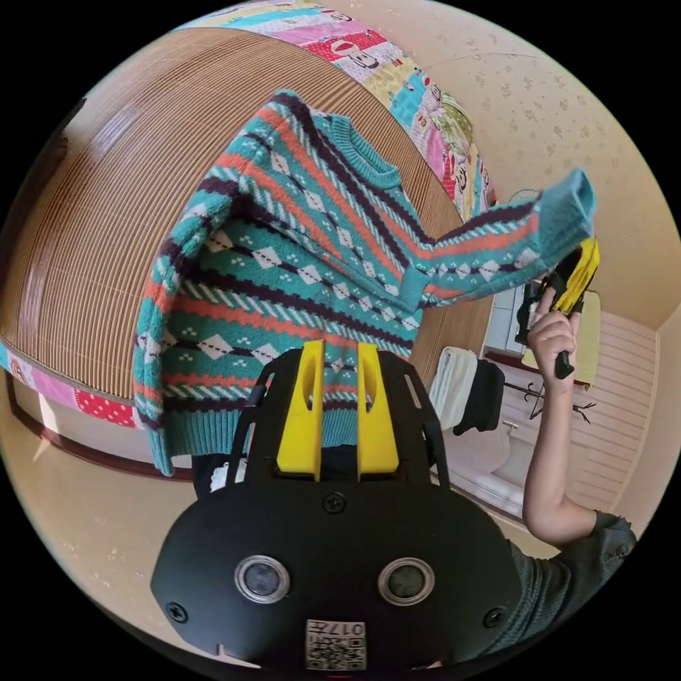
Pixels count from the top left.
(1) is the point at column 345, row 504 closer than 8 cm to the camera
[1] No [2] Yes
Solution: [2]
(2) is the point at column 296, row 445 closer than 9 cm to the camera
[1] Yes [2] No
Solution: [1]
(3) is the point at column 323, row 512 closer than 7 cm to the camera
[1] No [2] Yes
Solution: [2]
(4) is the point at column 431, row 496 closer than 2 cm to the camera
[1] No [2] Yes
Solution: [1]
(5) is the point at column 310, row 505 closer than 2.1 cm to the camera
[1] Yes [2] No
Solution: [2]
